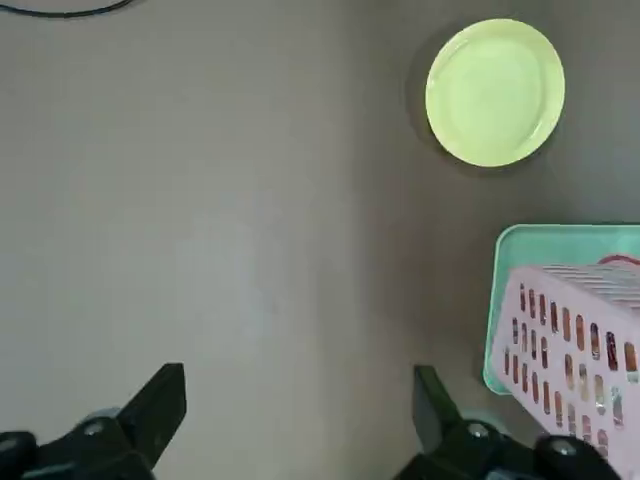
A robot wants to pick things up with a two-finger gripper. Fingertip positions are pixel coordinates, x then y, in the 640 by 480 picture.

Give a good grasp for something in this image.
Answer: [[499, 49], [501, 15]]

